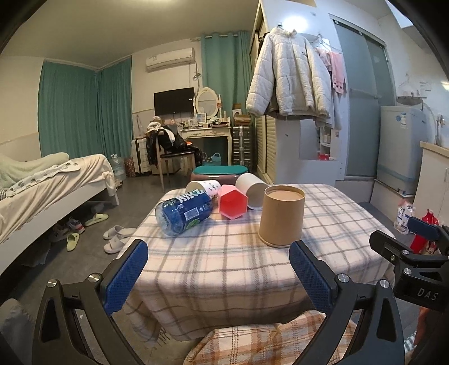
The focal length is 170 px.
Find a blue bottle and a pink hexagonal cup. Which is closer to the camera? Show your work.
Blue bottle: pixel (183, 212), depth ≈ 31.8 cm
Pink hexagonal cup: pixel (233, 202), depth ≈ 37.2 cm
Depths: 31.8 < 37.2
Closer to the camera: blue bottle
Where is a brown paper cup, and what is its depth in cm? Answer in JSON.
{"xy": [283, 210], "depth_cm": 26.0}
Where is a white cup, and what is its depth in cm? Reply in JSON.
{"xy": [248, 184], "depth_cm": 41.0}
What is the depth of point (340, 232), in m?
0.288
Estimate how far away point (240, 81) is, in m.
2.414
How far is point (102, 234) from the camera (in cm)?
116.4
